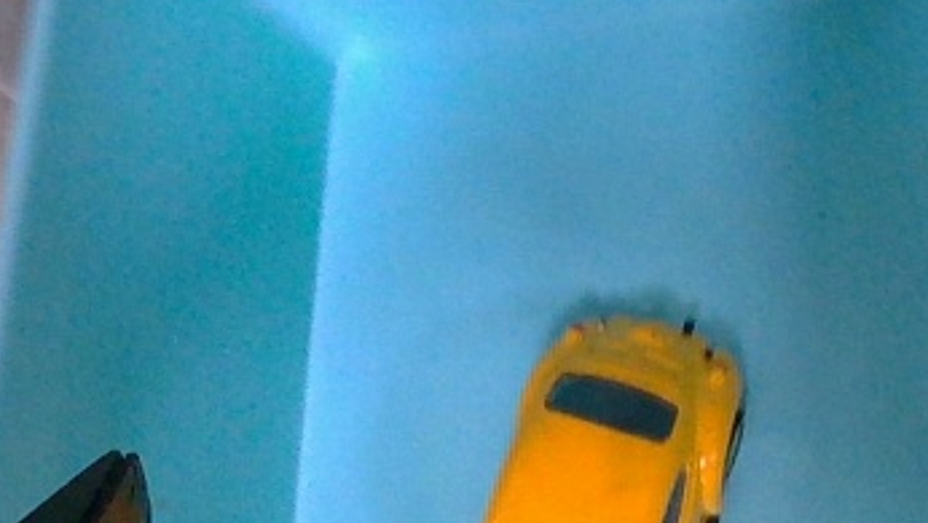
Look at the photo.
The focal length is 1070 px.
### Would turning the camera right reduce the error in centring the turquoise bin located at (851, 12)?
Yes.

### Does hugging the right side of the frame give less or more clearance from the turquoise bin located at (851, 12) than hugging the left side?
Less.

